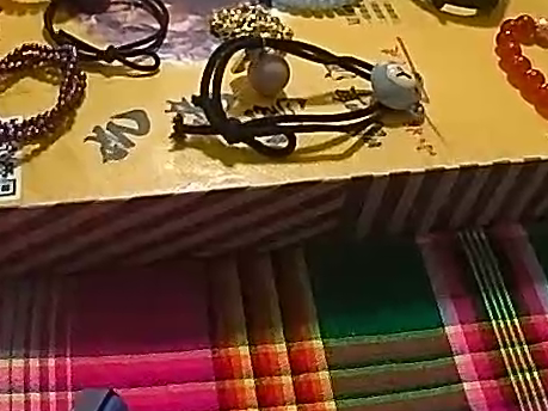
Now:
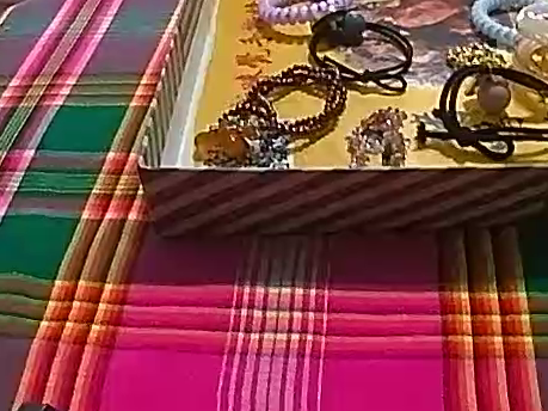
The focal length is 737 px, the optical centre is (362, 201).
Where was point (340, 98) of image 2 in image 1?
[78, 85]
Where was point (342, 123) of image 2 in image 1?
[80, 119]
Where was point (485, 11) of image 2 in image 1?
out of view
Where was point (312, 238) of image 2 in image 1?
[47, 283]
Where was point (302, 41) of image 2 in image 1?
[36, 10]
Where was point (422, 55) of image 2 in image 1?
[180, 21]
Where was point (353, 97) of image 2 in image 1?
[95, 82]
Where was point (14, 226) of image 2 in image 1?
out of view
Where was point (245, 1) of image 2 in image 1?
out of view
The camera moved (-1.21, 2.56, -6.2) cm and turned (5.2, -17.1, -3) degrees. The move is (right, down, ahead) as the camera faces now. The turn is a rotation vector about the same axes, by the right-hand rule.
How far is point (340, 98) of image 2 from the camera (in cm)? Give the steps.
Match in image 1: (78, 85)
Lens distortion: too large to triangulate
Estimated depth: about 32.9 cm
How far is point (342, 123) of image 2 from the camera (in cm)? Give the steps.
Match in image 1: (80, 119)
Lens distortion: too large to triangulate
Estimated depth: about 32.2 cm
